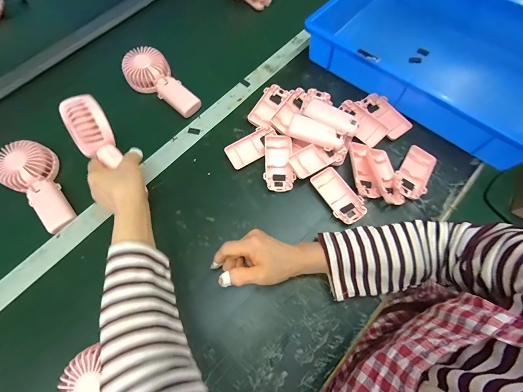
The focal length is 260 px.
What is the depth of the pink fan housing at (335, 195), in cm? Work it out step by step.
Opposite edges: (322, 170), (358, 220)
Physical size ≈ 10.0 cm
Apparent size = sqrt((358 - 322)^2 + (220 - 170)^2) = 62 px
Depth = focal length * physical size / apparent size = 260 * 10.0 / 62 = 41.9 cm
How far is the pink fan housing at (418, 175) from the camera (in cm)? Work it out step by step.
Opposite edges: (428, 153), (402, 196)
Physical size ≈ 8.2 cm
Apparent size = sqrt((428 - 402)^2 + (196 - 153)^2) = 50 px
Depth = focal length * physical size / apparent size = 260 * 8.2 / 50 = 42.6 cm
